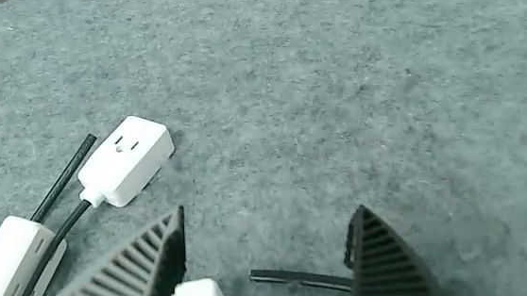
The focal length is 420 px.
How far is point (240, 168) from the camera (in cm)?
22.9
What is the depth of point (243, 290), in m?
0.189
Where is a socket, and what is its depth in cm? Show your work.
Pixel: (127, 159)
Endpoints: (90, 203), (159, 123)
Apparent size = sqrt((159 - 90)^2 + (203 - 123)^2) = 106 px
Actual size ≈ 5.5 cm
Depth = focal length * actual size / apparent size = 420 * 5.5 / 106 = 21.8 cm
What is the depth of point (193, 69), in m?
0.286
